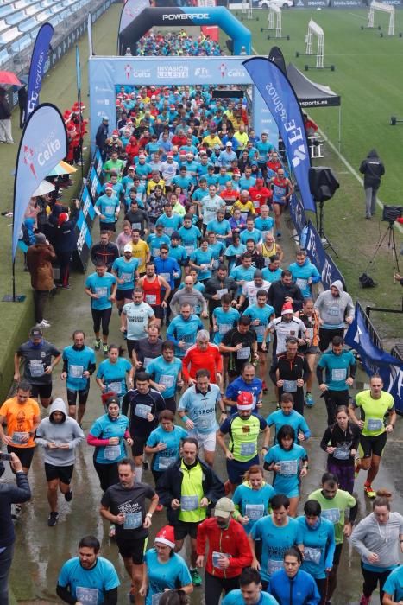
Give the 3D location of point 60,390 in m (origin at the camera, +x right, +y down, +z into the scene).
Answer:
(-1.92, 1.20, 14.96)

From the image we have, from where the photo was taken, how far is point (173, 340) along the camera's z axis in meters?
13.8

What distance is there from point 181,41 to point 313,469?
45.6m

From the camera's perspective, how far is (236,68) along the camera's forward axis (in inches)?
1132

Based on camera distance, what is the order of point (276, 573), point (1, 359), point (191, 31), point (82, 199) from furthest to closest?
point (191, 31), point (82, 199), point (1, 359), point (276, 573)

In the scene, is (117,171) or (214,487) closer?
(214,487)

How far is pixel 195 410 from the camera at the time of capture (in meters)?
11.7

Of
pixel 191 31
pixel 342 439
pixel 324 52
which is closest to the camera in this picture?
pixel 342 439

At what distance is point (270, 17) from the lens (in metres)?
70.9

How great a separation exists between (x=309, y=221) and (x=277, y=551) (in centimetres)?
1092

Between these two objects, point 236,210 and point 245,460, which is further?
point 236,210

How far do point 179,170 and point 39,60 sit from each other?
12.0 feet

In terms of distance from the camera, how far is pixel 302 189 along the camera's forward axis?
20500 mm

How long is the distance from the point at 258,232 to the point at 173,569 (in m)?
9.80

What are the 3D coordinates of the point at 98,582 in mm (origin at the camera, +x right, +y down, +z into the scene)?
(-789, 2144, 8406)

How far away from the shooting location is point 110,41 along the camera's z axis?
5862 centimetres

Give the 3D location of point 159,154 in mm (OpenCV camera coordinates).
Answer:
(-891, -3118, 23062)

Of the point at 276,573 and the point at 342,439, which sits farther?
the point at 342,439

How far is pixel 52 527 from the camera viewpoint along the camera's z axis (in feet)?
37.2

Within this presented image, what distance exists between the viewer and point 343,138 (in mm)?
34562

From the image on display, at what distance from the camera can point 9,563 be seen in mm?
8961

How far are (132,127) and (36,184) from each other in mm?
11901

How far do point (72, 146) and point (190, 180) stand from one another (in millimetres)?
5713
